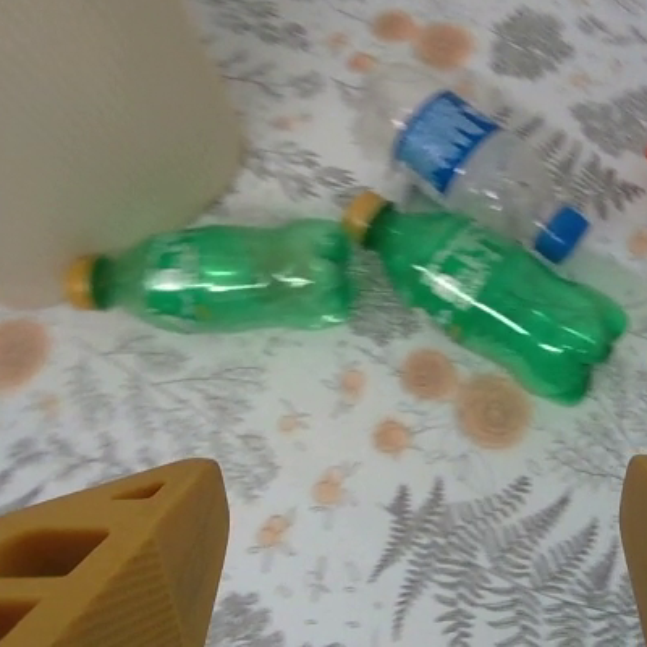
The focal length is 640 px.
Which direction, right or left, in the image should the yellow cap at (x=366, y=206) be carried to place it onto the bottle at (x=500, y=303)? Answer in JSON.
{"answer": "right"}
To correct an aim that landed on the yellow cap at (x=366, y=206) when the bottle at (x=500, y=303) was the target, which way in the image should it move, right or left? Answer in JSON.
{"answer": "right"}
